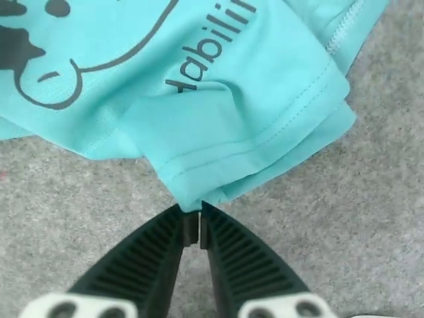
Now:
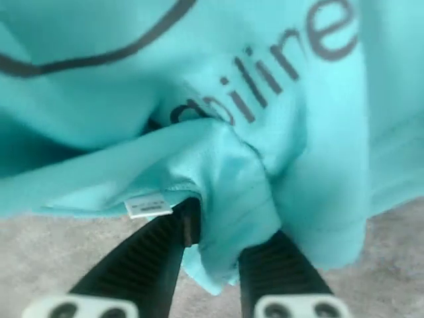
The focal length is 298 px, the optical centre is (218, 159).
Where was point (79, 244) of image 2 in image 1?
[15, 234]
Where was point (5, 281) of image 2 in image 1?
out of view
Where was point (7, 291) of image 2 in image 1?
out of view
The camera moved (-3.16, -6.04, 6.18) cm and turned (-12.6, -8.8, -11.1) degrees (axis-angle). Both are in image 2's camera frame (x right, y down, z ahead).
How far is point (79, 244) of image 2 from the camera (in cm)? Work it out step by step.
Same point in image 1: (15, 234)
Lens distortion: small
With the camera's turn undone = (15, 234) rotated by (12.6, 8.8, 11.1) degrees = (75, 132)
Parallax in y = 132 - 244 = -112 px
Pixels from centre = 132 - 159 = -27 px
Depth = (focal length × move down - pixels from centre × move ahead) / parallax = (298 × (-6.04) - (-27) × 6.18) / (-112) = (-1799.92 - (-166.86)) / (-112) = -1633.06 / (-112) = 14.6 cm
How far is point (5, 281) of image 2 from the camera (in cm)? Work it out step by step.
Same point in image 1: out of view, so can't triangulate
Depth ≈ 17.3 cm
